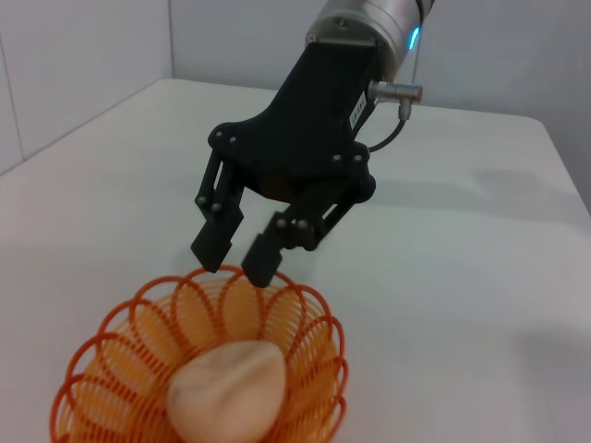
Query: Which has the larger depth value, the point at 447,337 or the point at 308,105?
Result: the point at 447,337
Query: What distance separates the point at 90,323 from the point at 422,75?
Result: 0.653 m
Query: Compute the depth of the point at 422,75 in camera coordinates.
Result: 0.869 m
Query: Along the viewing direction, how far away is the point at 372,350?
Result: 0.399 m
